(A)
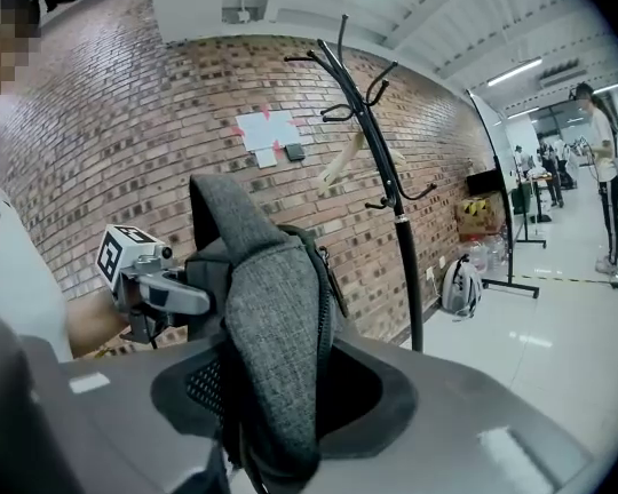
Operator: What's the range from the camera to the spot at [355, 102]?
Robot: Around 462 millimetres.
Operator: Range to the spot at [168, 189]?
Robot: It's 591 millimetres away.
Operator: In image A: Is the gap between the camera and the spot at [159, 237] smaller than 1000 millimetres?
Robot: Yep.
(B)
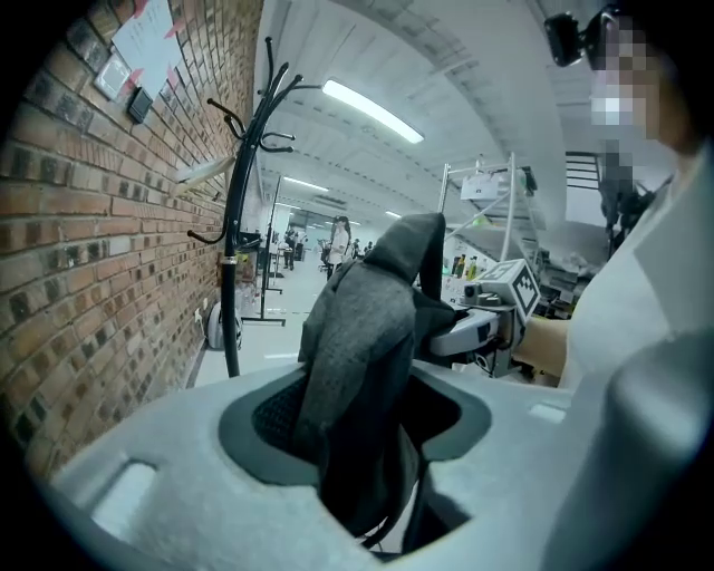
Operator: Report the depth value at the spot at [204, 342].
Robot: The depth is 1138 millimetres.
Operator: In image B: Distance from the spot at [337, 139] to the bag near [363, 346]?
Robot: I get 3411 millimetres.
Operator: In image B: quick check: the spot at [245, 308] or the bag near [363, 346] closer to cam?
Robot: The bag near [363, 346] sits closer.
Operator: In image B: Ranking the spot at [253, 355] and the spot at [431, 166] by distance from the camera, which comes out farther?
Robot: The spot at [431, 166] lies farther out.
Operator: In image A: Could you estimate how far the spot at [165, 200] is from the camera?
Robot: I'd estimate 587 millimetres.
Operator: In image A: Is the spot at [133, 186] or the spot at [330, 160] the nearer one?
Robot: The spot at [133, 186], by the look of it.
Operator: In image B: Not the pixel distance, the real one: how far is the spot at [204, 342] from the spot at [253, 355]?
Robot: Approximately 462 millimetres.
